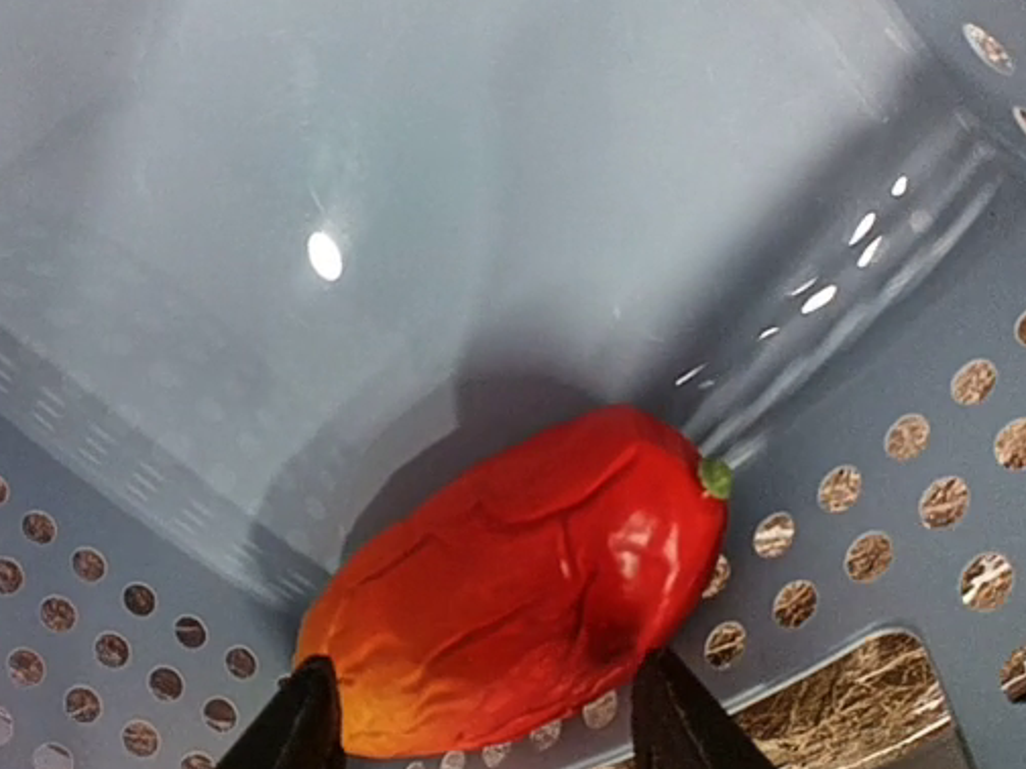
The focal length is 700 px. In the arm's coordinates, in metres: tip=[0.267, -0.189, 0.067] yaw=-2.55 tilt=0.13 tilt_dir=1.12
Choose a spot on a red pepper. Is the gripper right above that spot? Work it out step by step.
Red pepper: at (520, 597)
Where the gripper would land: (494, 650)
Error right in the picture ≈ 0.003 m
Error up in the picture ≈ 0.009 m
Picture right, in the arm's axes = (cos(yaw), sin(yaw)) = (cos(-2.55), sin(-2.55)) = (-0.830, -0.558)
Picture up, in the arm's axes = (-sin(yaw), cos(yaw)) = (0.558, -0.830)
Move = error right · picture right + error up · picture up = 0.003 · (-0.830, -0.558) + 0.009 · (0.558, -0.830) = (0.003, -0.009) m
Goal = tip + move = (0.267, -0.189) + (0.003, -0.009) = (0.270, -0.198) m
Distance to move = √(0.003² + (-0.009)²) = 0.009 m
Lined up (within 0.02 m)? 0.009 < 0.02, so yes
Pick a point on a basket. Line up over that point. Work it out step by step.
Basket: at (294, 163)
Where the gripper would land: (494, 650)
Error right in the picture ≈ -0.036 m
Error up in the picture ≈ 0.063 m
Picture right, in the arm's axes = (cos(yaw), sin(yaw)) = (cos(-2.55), sin(-2.55)) = (-0.830, -0.558)
Picture up, in the arm's axes = (-sin(yaw), cos(yaw)) = (0.558, -0.830)
Move = error right · picture right + error up · picture up = -0.036 · (-0.830, -0.558) + 0.063 · (0.558, -0.830) = (0.065, -0.032) m
Goal = tip + move = (0.267, -0.189) + (0.065, -0.032) = (0.332, -0.221) m
Distance to move = √(0.065² + (-0.032)²) = 0.072 m
Lined up before moving (within 0.02 m)? 0.072 ≥ 0.02, so no
